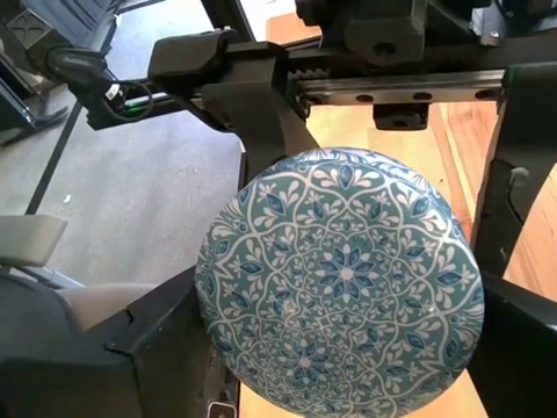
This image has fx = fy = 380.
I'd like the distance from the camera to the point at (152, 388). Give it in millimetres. Around 67 millimeters
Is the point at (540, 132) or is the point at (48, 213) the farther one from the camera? The point at (48, 213)
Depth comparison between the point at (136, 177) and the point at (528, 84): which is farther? The point at (136, 177)
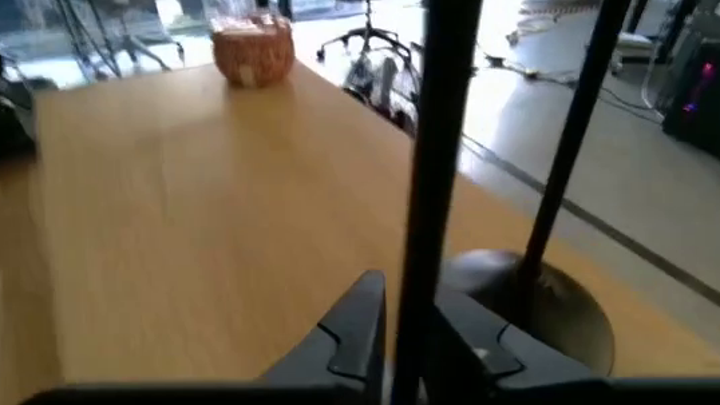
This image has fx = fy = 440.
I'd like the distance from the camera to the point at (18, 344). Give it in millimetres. Around 312 millimeters
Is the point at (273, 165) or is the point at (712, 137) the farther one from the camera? The point at (712, 137)
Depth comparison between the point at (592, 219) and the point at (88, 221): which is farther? The point at (592, 219)
